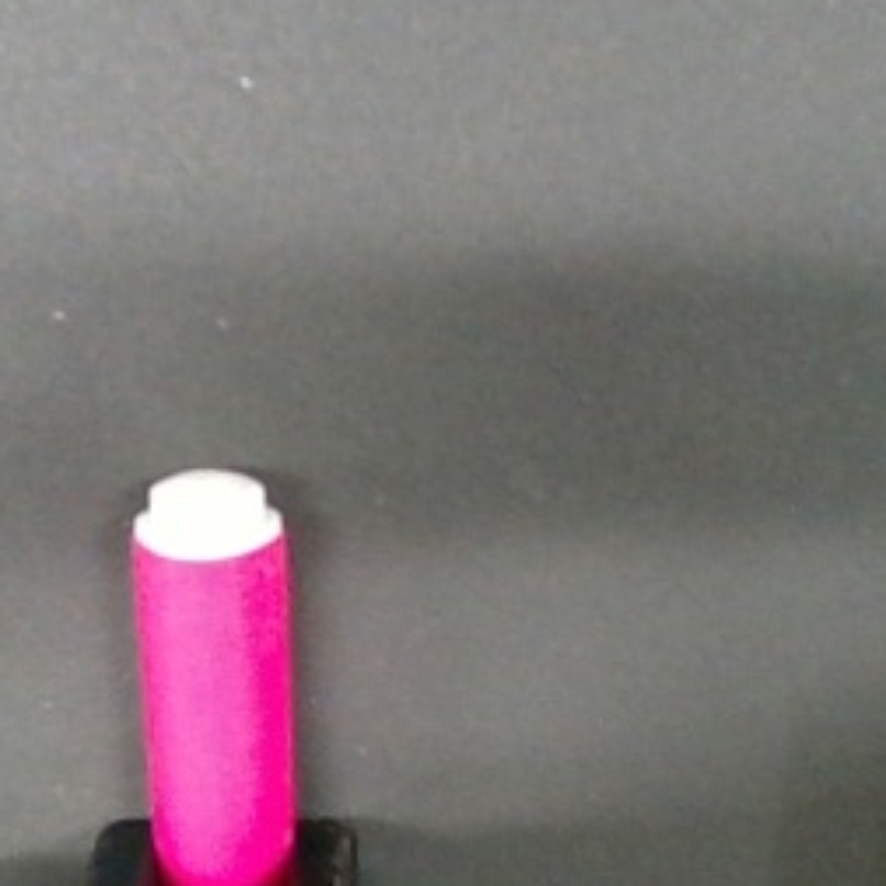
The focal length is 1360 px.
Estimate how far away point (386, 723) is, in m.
0.16
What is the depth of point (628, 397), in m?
0.15
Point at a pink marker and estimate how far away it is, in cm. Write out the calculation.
Position in the image: (208, 541)
Endpoints: (161, 877), (283, 870)
Size in pixels = √((283 − 161)² + (877 − 870)²) = 122 px
Real size ≈ 1.3 cm
Distance = focal length × real size / size in pixels = 1360 × 1.3 / 122 = 14.5 cm
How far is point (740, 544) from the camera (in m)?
0.15
